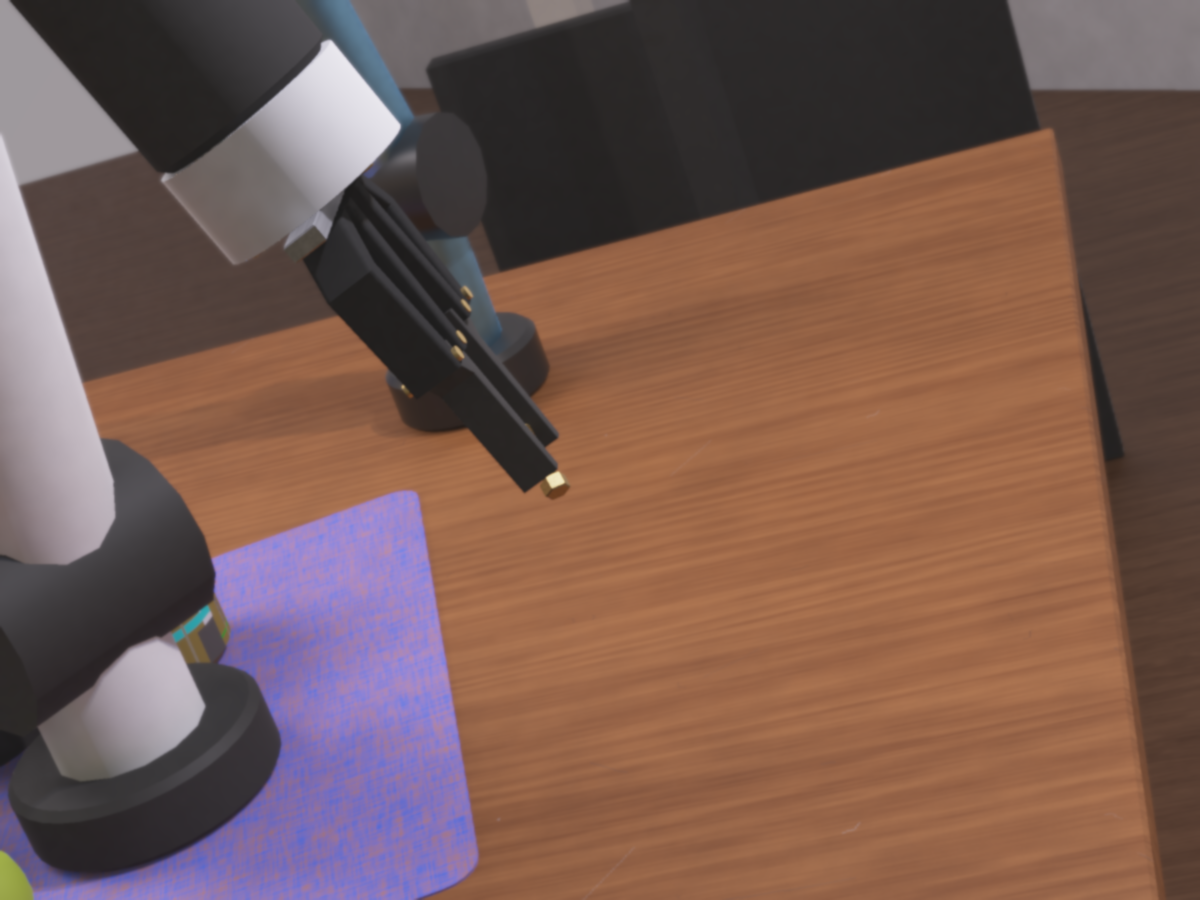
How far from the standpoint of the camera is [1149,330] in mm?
3015

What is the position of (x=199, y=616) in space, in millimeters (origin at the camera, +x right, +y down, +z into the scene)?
(-204, 85, 1190)

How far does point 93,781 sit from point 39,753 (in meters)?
0.06

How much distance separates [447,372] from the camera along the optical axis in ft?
2.29

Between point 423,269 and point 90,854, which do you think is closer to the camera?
point 423,269

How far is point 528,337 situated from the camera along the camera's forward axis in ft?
4.57

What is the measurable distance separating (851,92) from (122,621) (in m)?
1.69

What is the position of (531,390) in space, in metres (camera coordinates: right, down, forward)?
(-0.041, -0.035, 1.392)

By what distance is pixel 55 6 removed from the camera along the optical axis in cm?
66.6

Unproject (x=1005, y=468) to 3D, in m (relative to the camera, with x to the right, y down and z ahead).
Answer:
(0.195, 0.009, 1.122)

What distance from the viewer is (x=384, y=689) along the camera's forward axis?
1.12m

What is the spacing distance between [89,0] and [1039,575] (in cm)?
52.6

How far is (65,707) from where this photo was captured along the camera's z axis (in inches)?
40.98

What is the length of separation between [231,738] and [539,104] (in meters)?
1.66

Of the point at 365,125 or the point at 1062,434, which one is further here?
the point at 1062,434

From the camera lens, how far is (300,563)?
1.29 m

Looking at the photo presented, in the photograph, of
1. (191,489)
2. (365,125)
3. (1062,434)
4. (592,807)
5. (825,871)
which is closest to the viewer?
(365,125)

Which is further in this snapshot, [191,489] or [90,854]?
[191,489]

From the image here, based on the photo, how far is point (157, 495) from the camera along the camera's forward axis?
1.04m

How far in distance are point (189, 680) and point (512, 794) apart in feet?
0.57

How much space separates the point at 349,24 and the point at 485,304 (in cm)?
19.1

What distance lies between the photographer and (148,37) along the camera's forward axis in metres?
0.67

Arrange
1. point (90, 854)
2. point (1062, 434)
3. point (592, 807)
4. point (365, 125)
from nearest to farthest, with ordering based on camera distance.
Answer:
1. point (365, 125)
2. point (592, 807)
3. point (90, 854)
4. point (1062, 434)
